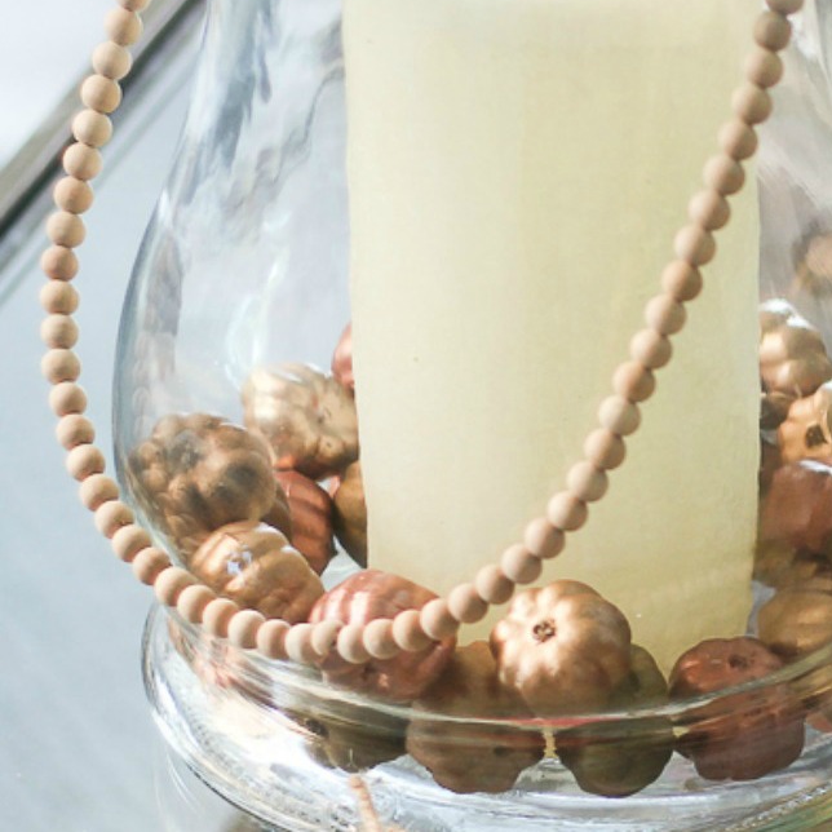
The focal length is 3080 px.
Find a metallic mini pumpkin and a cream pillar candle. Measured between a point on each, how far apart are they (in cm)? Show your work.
Metallic mini pumpkin: at (200, 478), depth: about 59.3 cm
Cream pillar candle: at (549, 256), depth: about 54.8 cm
Difference in the image plane: about 7.9 cm
Depth difference = 59.3 - 54.8 = 4.5 cm
Distance = sqrt(difference in the image plane^2 + depth difference^2) = sqrt(7.9^2 + 4.5^2) = 9.1 cm
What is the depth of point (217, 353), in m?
0.611
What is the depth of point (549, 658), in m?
0.549
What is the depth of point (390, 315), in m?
0.564
